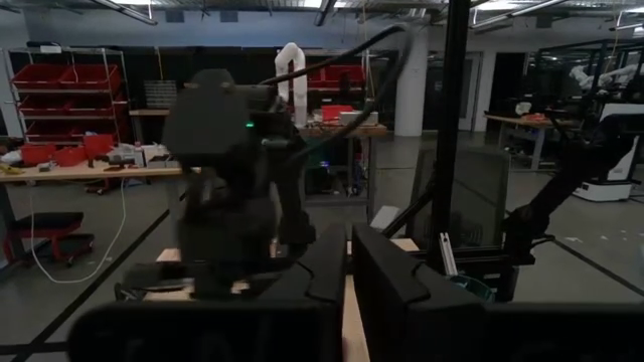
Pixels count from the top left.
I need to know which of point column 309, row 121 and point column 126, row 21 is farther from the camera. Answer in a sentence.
Of the two, point column 309, row 121 and point column 126, row 21, the farther is point column 126, row 21.
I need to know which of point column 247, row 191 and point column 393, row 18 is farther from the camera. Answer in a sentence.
Of the two, point column 247, row 191 and point column 393, row 18, the farther is point column 393, row 18.
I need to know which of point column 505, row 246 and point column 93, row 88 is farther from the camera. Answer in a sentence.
Of the two, point column 505, row 246 and point column 93, row 88, the farther is point column 93, row 88.
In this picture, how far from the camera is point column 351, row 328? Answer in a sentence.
In camera coordinates, point column 351, row 328 has a depth of 0.66m.
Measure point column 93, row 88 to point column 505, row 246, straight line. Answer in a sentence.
Point column 505, row 246 lies at a distance from point column 93, row 88 of about 4.36m.
